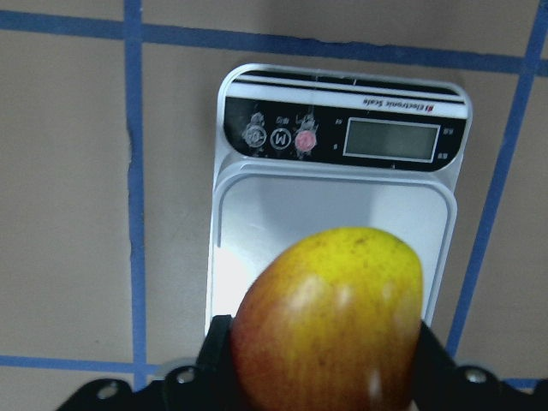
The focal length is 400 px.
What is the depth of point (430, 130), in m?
0.23
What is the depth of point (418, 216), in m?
0.23
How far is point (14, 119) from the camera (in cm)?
23.3
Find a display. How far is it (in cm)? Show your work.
Position in the image: (378, 139)
Edge pixels: (345, 136), (435, 144)
Apparent size = sqrt((435 - 345)^2 + (144 - 136)^2) = 90 px
Physical size: about 5.3 cm
Depth = focal length * physical size / apparent size = 400 * 5.3 / 90 = 23.6 cm
